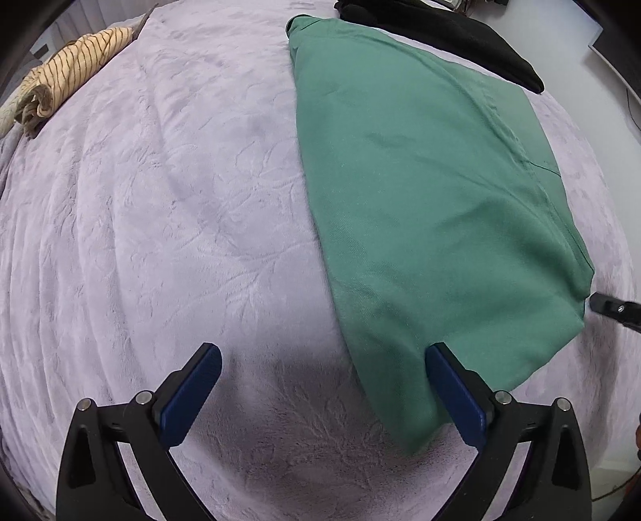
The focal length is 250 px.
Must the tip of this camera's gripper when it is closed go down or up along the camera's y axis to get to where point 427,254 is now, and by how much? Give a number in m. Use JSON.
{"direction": "up", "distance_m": 0.044}

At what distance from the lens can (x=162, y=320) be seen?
0.160 m

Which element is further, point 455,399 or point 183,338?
point 183,338

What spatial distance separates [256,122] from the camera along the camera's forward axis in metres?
0.219

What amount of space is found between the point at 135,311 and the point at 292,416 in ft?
0.495

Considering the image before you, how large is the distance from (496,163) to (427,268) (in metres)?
0.132

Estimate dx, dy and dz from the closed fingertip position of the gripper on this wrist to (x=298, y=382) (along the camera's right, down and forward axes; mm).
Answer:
(-15, 40, 21)

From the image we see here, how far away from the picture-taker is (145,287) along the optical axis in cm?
16.6

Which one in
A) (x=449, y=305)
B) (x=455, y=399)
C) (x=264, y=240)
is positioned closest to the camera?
(x=455, y=399)

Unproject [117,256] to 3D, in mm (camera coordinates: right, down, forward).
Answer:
(-192, -13, 173)

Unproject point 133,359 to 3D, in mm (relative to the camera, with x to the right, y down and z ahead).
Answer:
(-156, 75, 151)

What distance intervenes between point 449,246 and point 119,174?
1.070 ft

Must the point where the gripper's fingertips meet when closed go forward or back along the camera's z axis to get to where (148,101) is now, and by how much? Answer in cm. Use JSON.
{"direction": "forward", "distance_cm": 10.5}

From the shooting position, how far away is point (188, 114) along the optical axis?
8.71 inches

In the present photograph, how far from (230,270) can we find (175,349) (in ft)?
0.245

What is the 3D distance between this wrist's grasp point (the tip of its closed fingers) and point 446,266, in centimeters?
8.4

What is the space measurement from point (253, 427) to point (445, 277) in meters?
0.159

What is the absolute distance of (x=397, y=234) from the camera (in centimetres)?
14.1

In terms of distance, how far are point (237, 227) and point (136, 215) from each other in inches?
4.49

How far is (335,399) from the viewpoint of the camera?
148 mm

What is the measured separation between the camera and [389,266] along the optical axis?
13.8cm

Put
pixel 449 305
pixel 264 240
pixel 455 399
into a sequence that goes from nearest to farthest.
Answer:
pixel 455 399 → pixel 449 305 → pixel 264 240

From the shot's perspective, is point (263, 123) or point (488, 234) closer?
point (488, 234)

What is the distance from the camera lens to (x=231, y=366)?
0.153 meters

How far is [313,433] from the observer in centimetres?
14.1

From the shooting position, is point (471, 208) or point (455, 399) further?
point (471, 208)

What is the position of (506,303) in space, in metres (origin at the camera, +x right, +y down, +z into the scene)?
(0.127, 0.023, 0.132)
